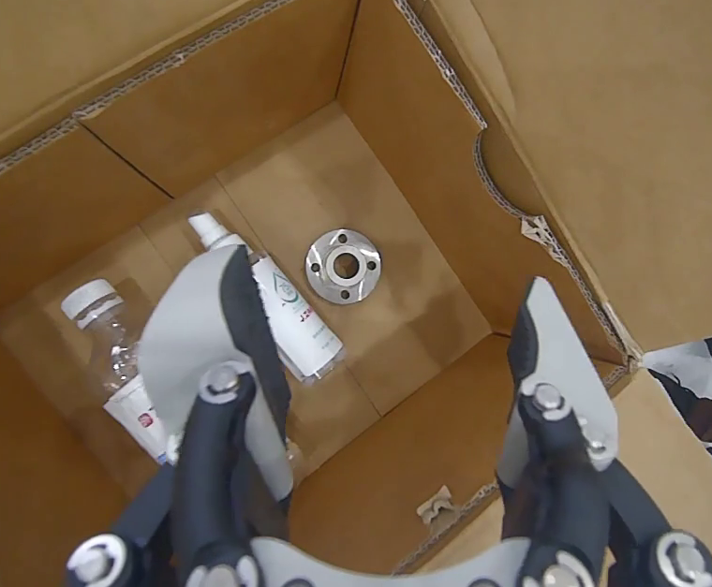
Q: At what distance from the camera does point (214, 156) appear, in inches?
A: Point (214, 156) sits about 11.7 in away.
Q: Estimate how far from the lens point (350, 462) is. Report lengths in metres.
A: It's about 0.317 m away.
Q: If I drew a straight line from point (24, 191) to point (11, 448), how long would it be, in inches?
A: Around 6.0 in, point to point.
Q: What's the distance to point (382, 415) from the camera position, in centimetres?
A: About 35.1 cm from the camera.
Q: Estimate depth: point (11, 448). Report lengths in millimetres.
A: 257 mm from the camera.
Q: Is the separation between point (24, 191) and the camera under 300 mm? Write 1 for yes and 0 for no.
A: 1
